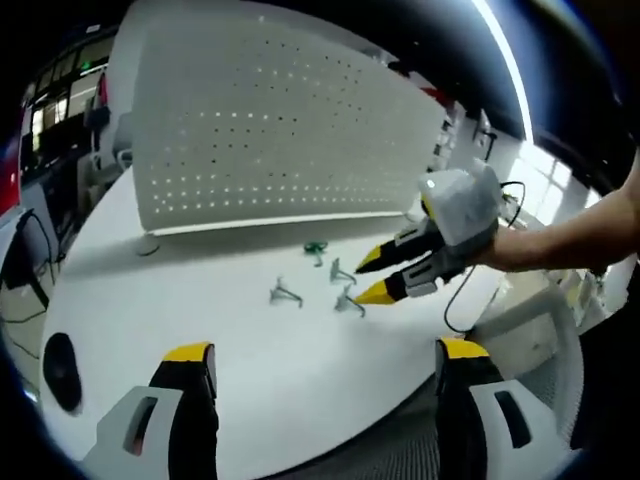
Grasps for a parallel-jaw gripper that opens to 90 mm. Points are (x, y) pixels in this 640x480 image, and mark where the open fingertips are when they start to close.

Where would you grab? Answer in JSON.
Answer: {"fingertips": [[319, 258], [357, 279]]}

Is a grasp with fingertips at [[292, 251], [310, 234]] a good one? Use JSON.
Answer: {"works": false, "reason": "misses"}

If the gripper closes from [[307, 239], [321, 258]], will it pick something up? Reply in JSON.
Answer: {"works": true}

